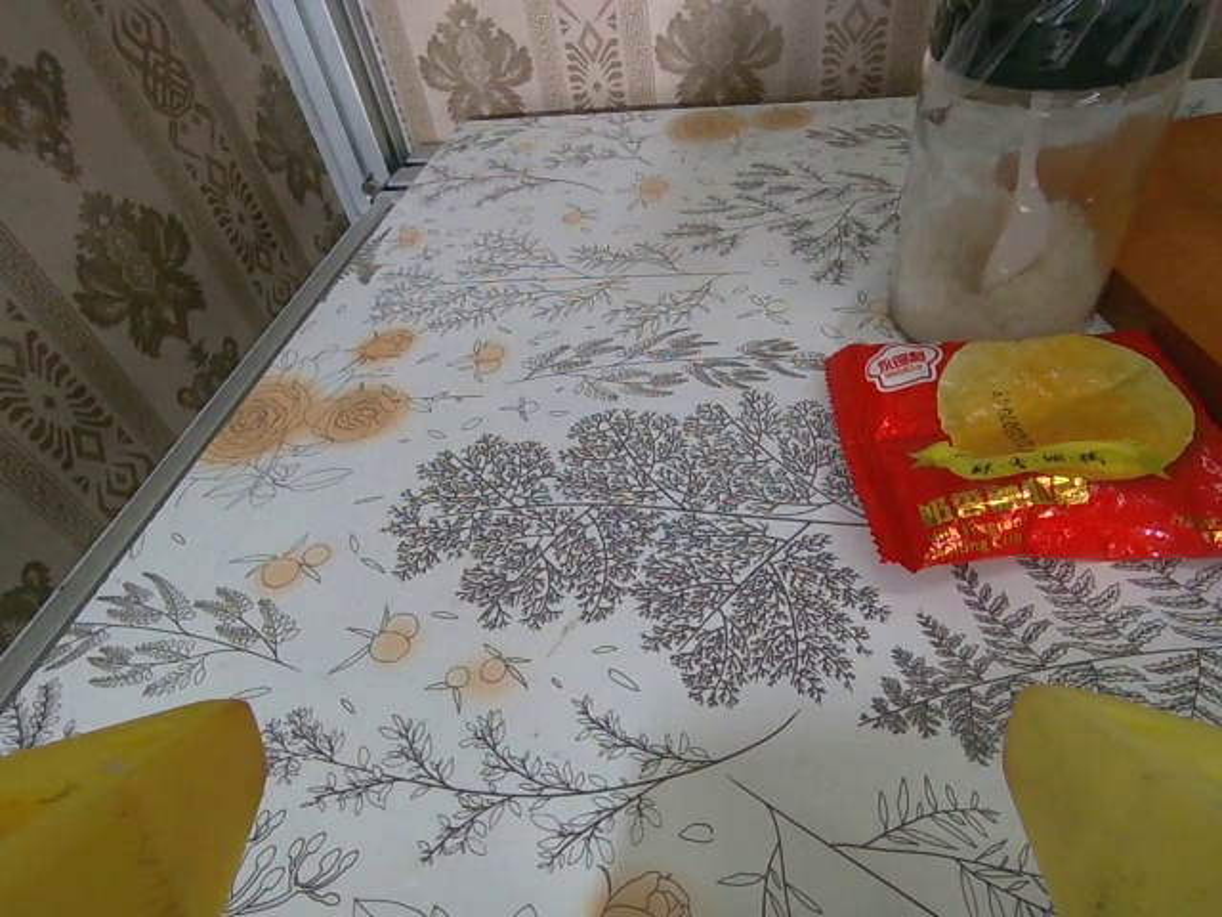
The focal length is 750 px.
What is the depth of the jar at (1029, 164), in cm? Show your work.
Real span ≈ 6.0 cm
Endpoints: (912, 145), (1138, 182)
Span in pixels = √((1138 - 912)² + (182 - 145)²) = 229 px
Distance = focal length · real span / span in pixels = 750 · 6.0 / 229 = 19.7 cm
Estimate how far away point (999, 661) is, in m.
0.171
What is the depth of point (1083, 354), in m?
0.206
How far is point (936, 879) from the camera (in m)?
0.143
